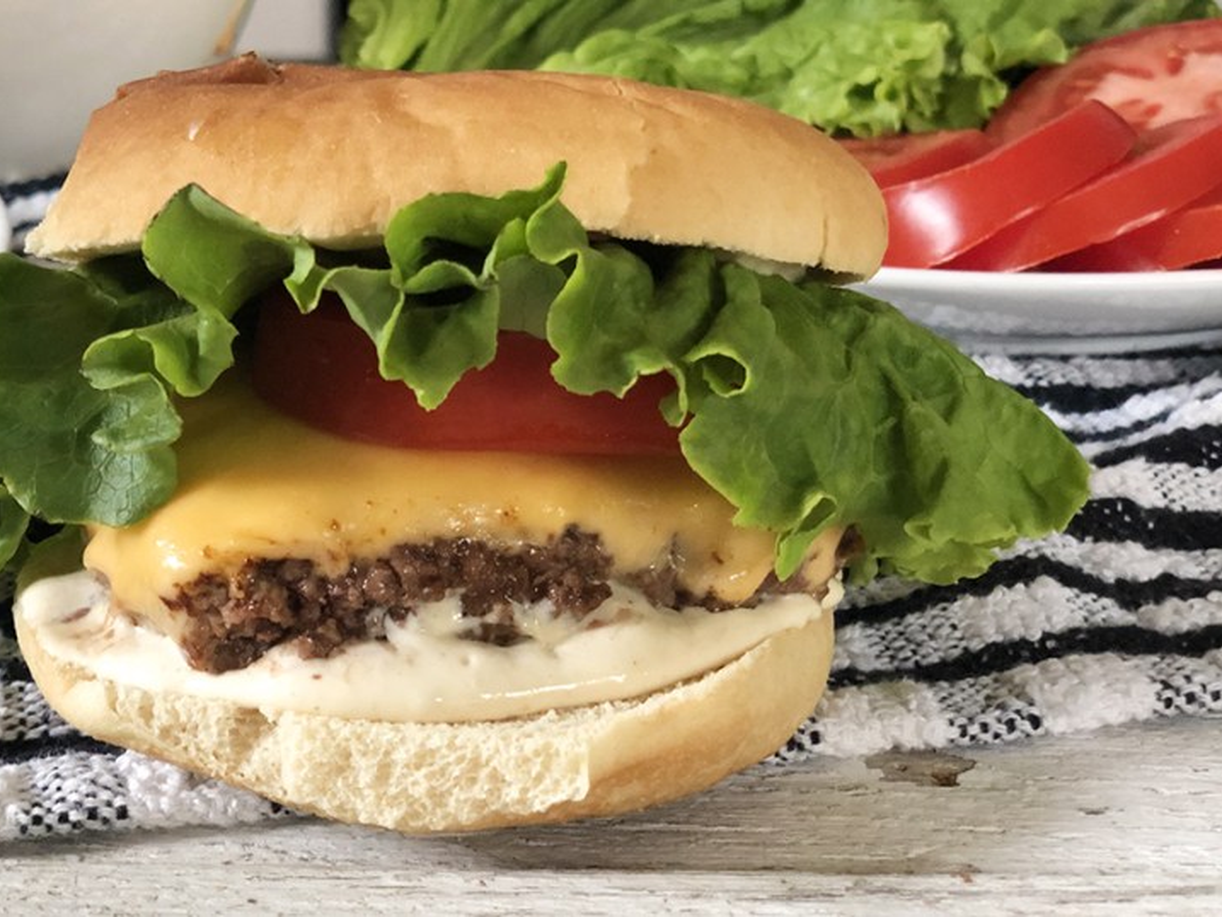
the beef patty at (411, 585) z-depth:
297 mm
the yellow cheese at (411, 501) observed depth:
297 mm
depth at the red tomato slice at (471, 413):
299 mm
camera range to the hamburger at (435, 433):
300 mm
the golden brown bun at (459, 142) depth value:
288 mm
